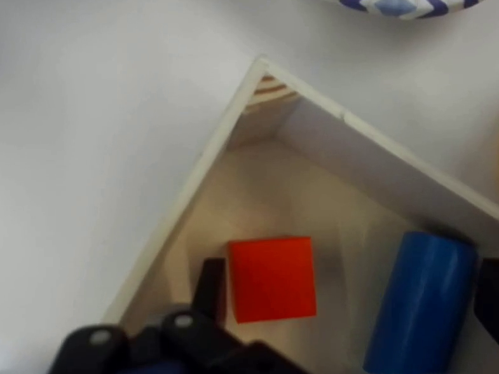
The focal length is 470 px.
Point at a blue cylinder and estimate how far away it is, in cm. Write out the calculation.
Location: (421, 314)
Edge pixels: (383, 297), (461, 321)
Size in the image = sqrt((461 - 383)**2 + (321 - 297)**2) = 82 px
Physical size ~ 3.1 cm
Distance = focal length * physical size / size in the image = 470 * 3.1 / 82 = 17.8 cm
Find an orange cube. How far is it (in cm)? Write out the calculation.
Location: (269, 261)
Edge pixels: (268, 239), (276, 319)
Size in the image = sqrt((276 - 268)**2 + (319 - 239)**2) = 80 px
Physical size ~ 3.0 cm
Distance = focal length * physical size / size in the image = 470 * 3.0 / 80 = 17.6 cm
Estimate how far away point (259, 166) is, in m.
0.20
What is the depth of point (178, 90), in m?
0.20
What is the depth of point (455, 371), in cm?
18.7
